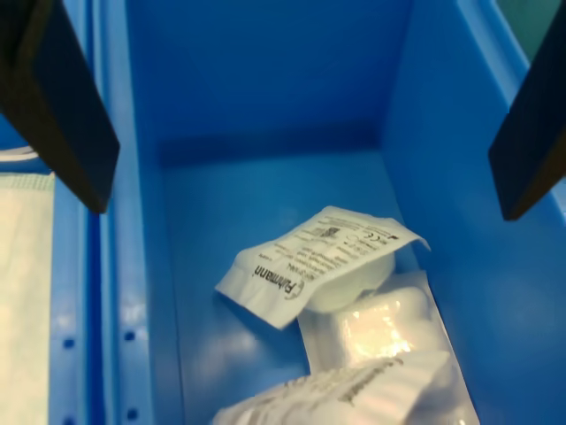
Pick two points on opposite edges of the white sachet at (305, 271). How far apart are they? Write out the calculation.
Physical size ≈ 8.4 cm
Edge pixels: (241, 305), (398, 223)
Size in the image = √((398 - 241)² + (305 - 223)²) = 177 px
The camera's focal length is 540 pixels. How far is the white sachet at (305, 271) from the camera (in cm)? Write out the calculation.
Depth = focal length × physical size / size in the image = 540 × 8.4 / 177 = 25.6 cm
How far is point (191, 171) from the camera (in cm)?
31.1
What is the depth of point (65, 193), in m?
0.164
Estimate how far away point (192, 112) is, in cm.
29.3
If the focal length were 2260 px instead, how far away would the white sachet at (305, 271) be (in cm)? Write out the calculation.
Depth = focal length × physical size / size in the image = 2260 × 8.4 / 177 = 107.3 cm
